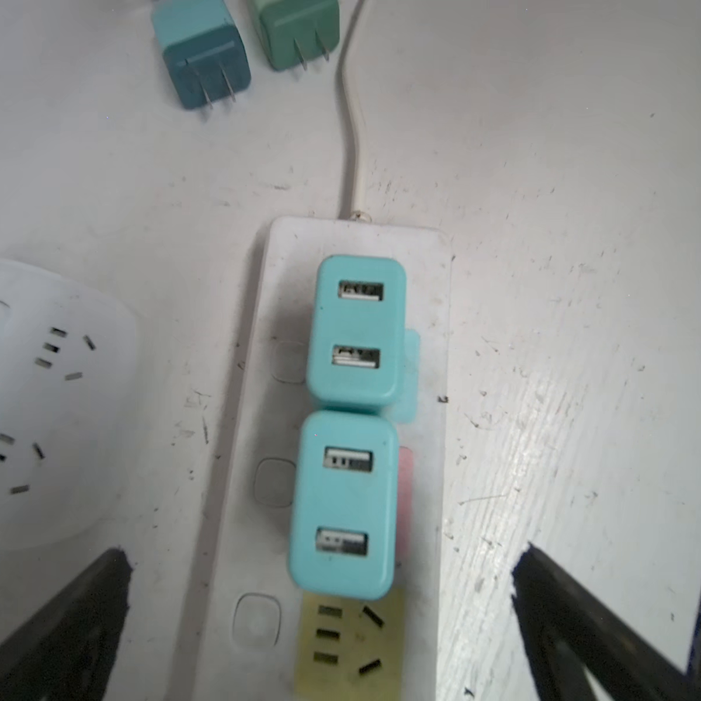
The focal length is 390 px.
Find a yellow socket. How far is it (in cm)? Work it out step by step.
Location: (347, 643)
Edge pixels: (298, 643), (404, 643)
Span in the image = 404 - 298 = 106 px
Actual span ≈ 3.5 cm
Depth = focal length * actual span / span in the image = 390 * 3.5 / 106 = 12.9 cm
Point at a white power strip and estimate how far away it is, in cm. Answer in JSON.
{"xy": [277, 418], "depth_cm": 14.8}
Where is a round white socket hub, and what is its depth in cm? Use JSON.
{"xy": [4, 401], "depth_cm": 15.4}
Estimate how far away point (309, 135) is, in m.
0.214
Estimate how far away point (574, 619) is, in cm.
7.3
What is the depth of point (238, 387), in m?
0.182
